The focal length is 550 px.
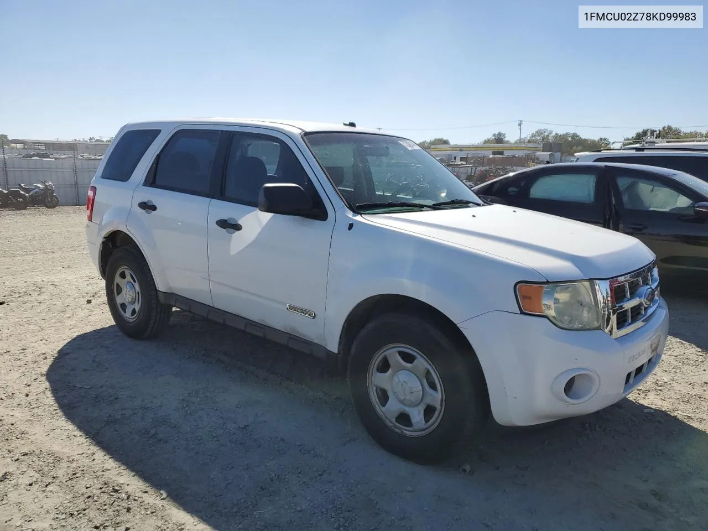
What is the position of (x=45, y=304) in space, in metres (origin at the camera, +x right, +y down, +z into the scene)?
(-3.57, 0.45, 6.41)

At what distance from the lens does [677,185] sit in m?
6.31

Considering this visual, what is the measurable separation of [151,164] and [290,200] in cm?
211

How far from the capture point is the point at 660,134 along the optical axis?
2912 centimetres

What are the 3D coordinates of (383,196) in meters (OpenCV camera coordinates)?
(0.20, -0.47, 3.77)

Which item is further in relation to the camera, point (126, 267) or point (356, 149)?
point (126, 267)

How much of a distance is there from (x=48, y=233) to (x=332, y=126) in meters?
11.1

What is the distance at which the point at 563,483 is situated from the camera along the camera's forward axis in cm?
304

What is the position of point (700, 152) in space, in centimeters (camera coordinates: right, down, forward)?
(497, -162, 795)

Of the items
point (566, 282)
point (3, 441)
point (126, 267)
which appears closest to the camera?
point (566, 282)

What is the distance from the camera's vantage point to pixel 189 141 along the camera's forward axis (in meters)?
4.63

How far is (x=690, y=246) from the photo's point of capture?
6.15 metres

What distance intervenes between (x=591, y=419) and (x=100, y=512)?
304 cm

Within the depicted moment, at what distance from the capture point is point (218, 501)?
2830mm

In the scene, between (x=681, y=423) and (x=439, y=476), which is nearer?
(x=439, y=476)

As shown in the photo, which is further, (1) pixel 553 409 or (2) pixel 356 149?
(2) pixel 356 149

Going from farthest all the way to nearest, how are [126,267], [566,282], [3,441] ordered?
[126,267] > [3,441] > [566,282]

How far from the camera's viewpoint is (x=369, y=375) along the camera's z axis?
3.25 meters

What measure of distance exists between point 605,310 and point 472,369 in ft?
2.40

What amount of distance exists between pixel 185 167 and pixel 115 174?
1049 mm

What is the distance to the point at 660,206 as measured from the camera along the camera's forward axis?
6496mm

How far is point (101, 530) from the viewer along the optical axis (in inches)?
103

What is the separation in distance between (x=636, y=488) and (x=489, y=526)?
36.5 inches
